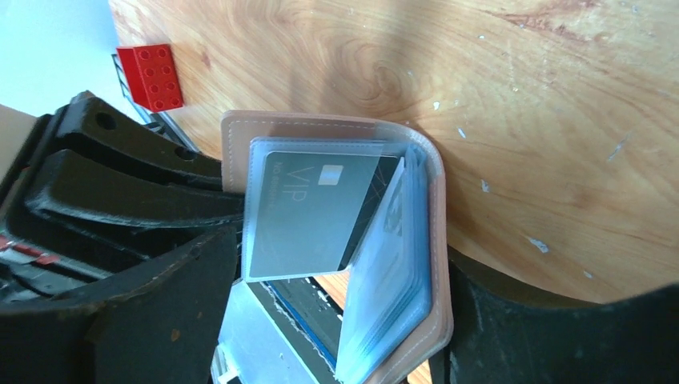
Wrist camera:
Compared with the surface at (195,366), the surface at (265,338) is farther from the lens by 31.8 cm.
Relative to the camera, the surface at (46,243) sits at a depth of 11.3 cm.
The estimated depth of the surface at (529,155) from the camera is 10.8 cm.
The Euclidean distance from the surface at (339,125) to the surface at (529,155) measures 6.4 cm.
